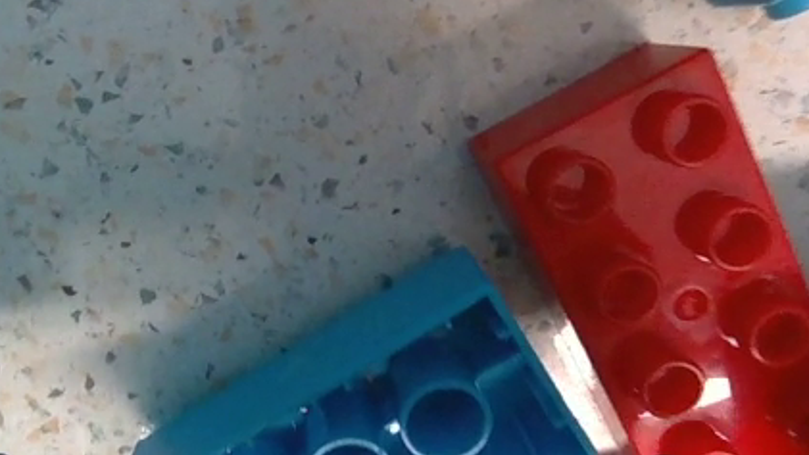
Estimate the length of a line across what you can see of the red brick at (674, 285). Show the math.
Physical span ≈ 3.1 cm
Edge pixels: (580, 335), (785, 227)
Span in pixels = √((785 − 580)² + (335 − 227)²) = 232 px
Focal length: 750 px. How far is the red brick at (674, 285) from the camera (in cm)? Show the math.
Depth = focal length × physical span / span in pixels = 750 × 3.1 / 232 = 10.0 cm
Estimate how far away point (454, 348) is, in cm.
11.0
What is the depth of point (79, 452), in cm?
13.0
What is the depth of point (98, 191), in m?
0.118
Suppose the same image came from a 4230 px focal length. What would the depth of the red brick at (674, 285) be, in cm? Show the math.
Depth = focal length × physical span / span in pixels = 4230 × 3.1 / 232 = 56.5 cm
